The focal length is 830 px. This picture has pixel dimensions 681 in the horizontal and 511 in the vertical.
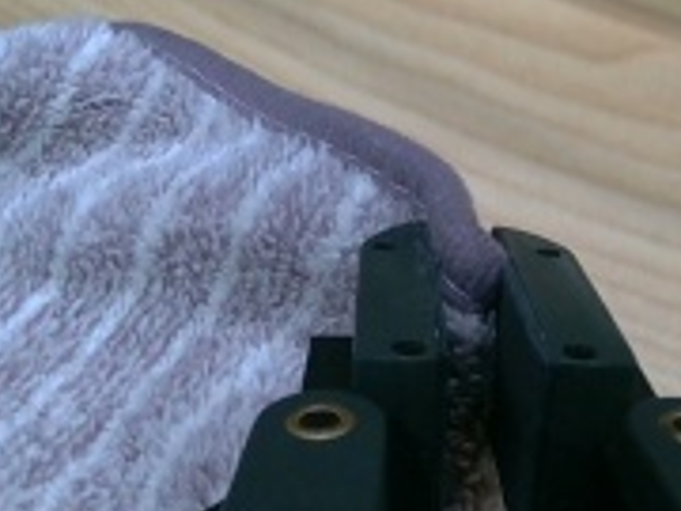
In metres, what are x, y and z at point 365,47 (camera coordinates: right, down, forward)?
(0.006, -0.049, 0.193)

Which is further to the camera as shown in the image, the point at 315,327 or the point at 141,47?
the point at 141,47

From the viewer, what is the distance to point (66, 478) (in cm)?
10.9

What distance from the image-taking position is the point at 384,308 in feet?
0.28

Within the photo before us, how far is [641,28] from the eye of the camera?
0.19 m

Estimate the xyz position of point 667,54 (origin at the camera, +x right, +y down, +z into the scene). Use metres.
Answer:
(0.074, -0.045, 0.181)

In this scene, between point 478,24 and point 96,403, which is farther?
point 478,24

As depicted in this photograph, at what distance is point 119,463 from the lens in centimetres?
10.9

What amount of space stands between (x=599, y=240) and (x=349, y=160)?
54mm

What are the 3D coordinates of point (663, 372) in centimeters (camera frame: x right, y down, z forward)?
(5.4, 2.0, 13.3)

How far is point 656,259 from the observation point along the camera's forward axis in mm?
147

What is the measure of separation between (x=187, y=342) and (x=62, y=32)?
6.3cm

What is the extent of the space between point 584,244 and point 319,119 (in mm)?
56

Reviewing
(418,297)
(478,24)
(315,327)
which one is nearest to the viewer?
(418,297)

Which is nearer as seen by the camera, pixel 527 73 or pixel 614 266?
pixel 614 266

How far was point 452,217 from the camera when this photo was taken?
0.11m

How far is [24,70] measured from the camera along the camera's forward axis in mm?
145

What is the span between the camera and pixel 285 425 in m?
0.07

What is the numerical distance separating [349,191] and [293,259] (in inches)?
0.54

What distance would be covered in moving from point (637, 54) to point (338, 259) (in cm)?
10.5

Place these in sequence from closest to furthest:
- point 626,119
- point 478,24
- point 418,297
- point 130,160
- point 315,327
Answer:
point 418,297 → point 315,327 → point 130,160 → point 626,119 → point 478,24

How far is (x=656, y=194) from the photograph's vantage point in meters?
0.16
